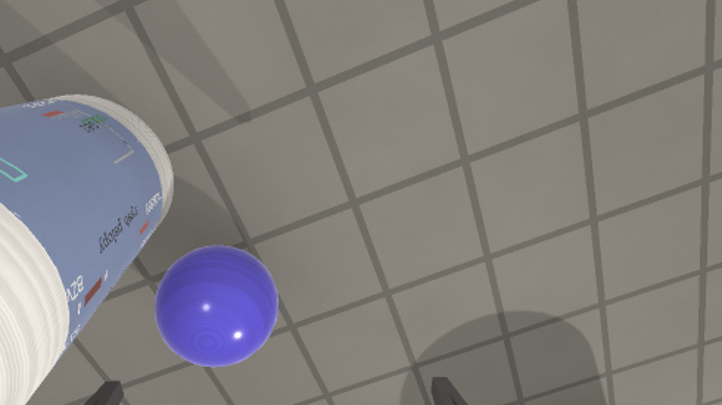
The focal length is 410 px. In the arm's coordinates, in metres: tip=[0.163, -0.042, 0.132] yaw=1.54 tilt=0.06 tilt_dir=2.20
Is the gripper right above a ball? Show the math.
Ball: at (215, 305)
Where the gripper would land: (282, 264)
Error right in the picture ≈ -0.019 m
Error up in the picture ≈ 0.007 m (measured in the arm's xy plane; from this camera angle, the point appears below the landing spot)
Picture right, in the arm's axes = (cos(yaw), sin(yaw)) = (cos(1.54), sin(1.54)) = (0.031, 1.000)
Picture up, in the arm's axes = (-sin(yaw), cos(yaw)) = (-1.000, 0.031)
Move = error right * picture right + error up * picture up = -0.019 * (0.031, 1.000) + 0.007 * (-1.000, 0.031) = (-0.008, -0.019) m
Target = tip + move = (0.163, -0.042) + (-0.008, -0.019) = (0.155, -0.061) m
Distance to move = sqrt((-0.008)^2 + (-0.019)^2) = 0.021 m
Lined up (within 0.02 m)? 0.021 >= 0.02, so no
